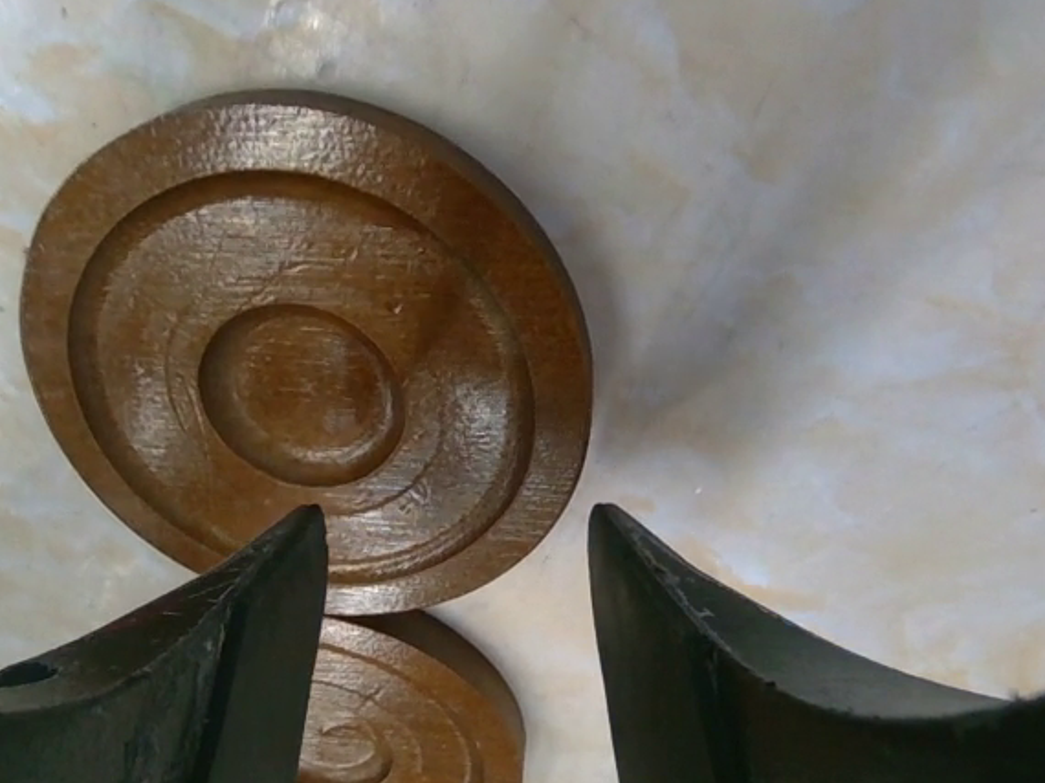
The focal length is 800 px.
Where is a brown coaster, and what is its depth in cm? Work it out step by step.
Location: (307, 343)
Opposite edges: (28, 260), (588, 431)
Span in the image = √((588 − 28)² + (431 − 260)²) = 586 px
Physical span ≈ 10.6 cm
Distance = focal length × physical span ÷ span in the image = 800 × 10.6 ÷ 586 = 14.5 cm
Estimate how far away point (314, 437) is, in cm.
16.1
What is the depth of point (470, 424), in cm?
15.2
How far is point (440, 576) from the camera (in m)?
0.171
